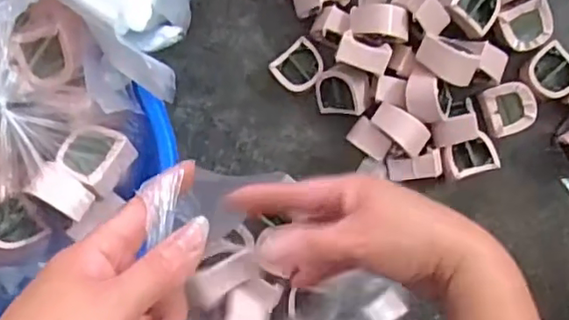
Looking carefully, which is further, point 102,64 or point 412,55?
point 412,55

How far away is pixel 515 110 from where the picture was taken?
56.3cm

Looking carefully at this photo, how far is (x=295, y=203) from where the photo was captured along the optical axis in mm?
380

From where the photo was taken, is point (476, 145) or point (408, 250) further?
point (476, 145)

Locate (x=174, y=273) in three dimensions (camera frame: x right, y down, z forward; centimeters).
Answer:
(-5.1, 5.3, 28.4)

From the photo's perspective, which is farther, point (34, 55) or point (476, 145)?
point (476, 145)

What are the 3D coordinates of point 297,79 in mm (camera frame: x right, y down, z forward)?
(13, -77, 581)

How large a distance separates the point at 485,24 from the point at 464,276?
30.2 centimetres

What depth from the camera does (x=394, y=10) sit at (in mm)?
536

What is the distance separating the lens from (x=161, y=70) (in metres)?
0.403

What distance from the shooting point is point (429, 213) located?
349 mm

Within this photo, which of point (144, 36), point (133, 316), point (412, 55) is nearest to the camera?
point (133, 316)

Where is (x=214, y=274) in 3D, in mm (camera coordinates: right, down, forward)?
(-48, 78, 412)

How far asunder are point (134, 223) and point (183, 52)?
0.332 metres

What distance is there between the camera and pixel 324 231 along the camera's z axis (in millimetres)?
356

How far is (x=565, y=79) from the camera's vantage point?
1.841 feet

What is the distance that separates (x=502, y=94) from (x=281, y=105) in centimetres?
20.7

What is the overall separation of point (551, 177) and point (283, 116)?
0.265 metres

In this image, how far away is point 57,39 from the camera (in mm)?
430

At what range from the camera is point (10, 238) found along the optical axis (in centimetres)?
43.8

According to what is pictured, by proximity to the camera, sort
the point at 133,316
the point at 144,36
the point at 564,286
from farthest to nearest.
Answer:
the point at 564,286 > the point at 144,36 > the point at 133,316

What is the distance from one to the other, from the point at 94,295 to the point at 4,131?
22.3 centimetres

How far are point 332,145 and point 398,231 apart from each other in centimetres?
25.3
